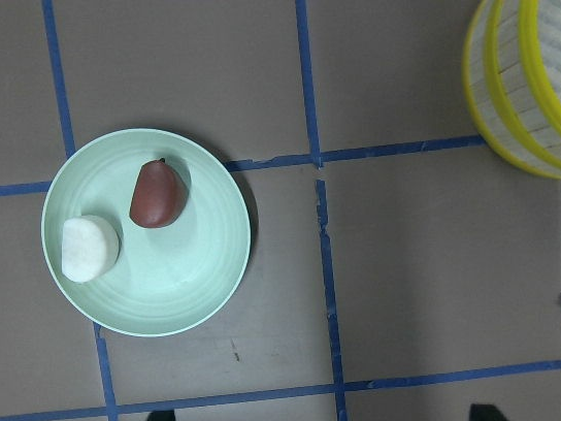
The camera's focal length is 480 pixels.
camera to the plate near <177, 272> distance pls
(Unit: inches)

19.0 in

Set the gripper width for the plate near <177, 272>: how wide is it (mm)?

199 mm

